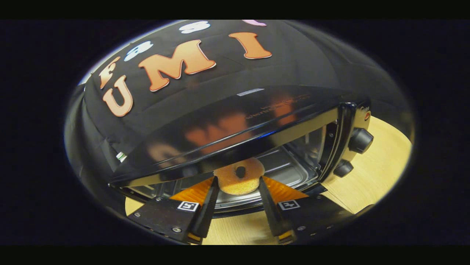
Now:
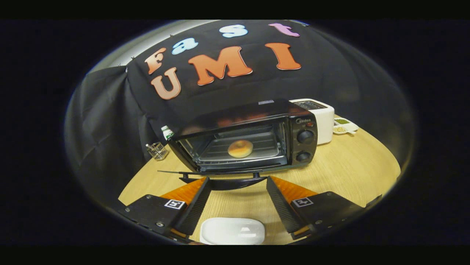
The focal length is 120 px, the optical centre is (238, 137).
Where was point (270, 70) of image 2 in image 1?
[237, 61]
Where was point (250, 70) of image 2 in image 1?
[213, 63]
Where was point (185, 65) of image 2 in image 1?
[136, 70]
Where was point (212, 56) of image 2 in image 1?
[165, 54]
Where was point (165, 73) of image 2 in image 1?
[115, 85]
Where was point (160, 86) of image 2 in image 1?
[112, 101]
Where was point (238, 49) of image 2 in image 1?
[197, 43]
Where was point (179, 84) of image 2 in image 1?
[129, 95]
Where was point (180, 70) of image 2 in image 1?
[129, 77]
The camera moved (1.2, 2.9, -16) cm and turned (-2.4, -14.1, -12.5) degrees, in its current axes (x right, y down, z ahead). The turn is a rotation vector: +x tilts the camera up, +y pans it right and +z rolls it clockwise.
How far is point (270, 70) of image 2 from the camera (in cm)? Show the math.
In image 1: (237, 61)
Lens distortion: too large to triangulate
Estimated depth ≈ 58.2 cm
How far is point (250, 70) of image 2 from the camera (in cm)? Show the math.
In image 1: (213, 63)
Lens distortion: too large to triangulate
Estimated depth ≈ 60.0 cm
